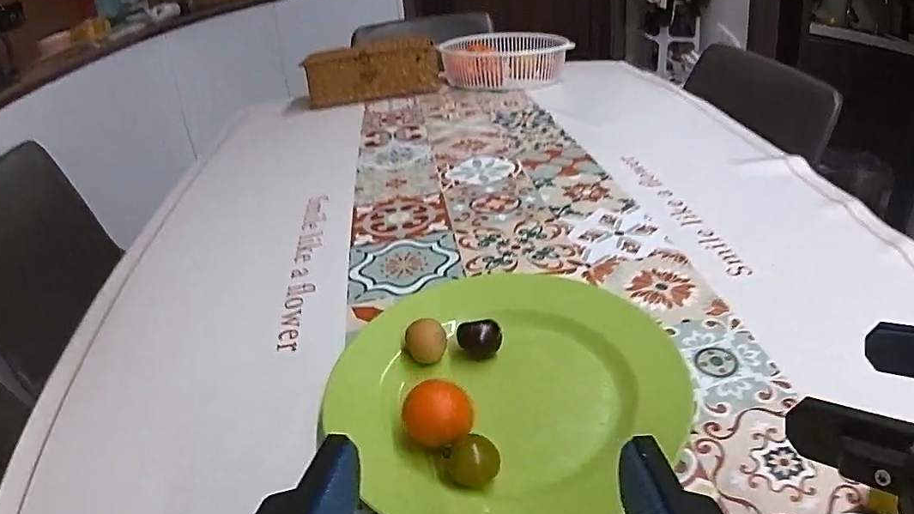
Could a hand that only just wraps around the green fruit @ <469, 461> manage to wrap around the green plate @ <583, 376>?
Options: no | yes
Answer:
no
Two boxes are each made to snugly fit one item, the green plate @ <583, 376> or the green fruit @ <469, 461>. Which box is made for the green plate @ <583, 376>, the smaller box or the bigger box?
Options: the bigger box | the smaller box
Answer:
the bigger box
